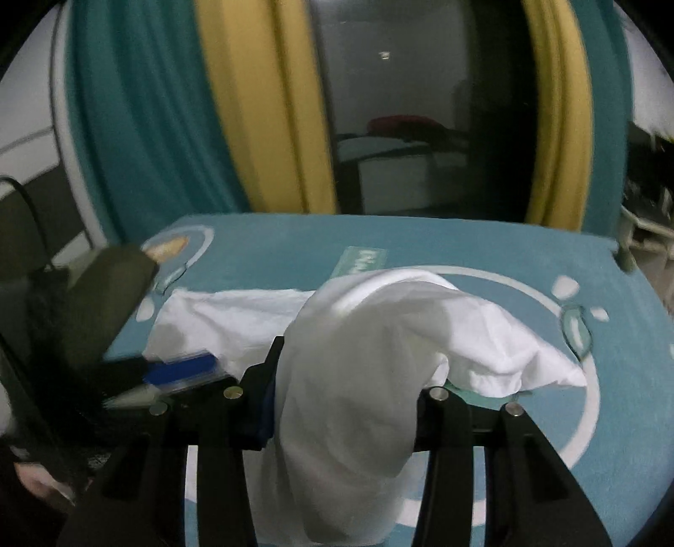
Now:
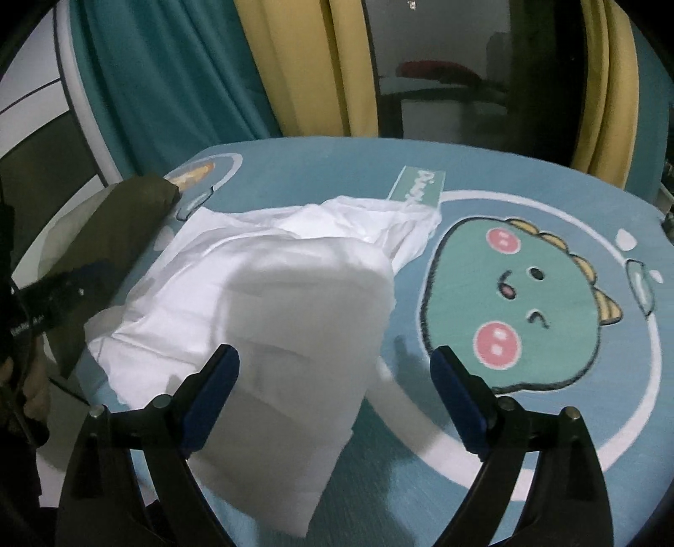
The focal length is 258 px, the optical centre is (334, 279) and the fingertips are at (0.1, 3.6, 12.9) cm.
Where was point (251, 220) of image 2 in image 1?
[219, 305]
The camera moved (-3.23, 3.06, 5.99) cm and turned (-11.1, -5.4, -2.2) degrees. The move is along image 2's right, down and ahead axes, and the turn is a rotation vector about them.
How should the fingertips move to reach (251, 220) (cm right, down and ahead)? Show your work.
Same point in image 1: (219, 305)
Lens distortion: too large to triangulate
Depth ≈ 28.2 cm
Right of the camera ≈ -9.7 cm
Down from the camera ≈ -6.8 cm
From the fingertips = (right, down, depth) − fingertips = (-9.7, -6.8, 28.2) − (0.1, 3.6, 12.9) = (-9.8, -10.4, 15.3) cm
Between the fingers? no
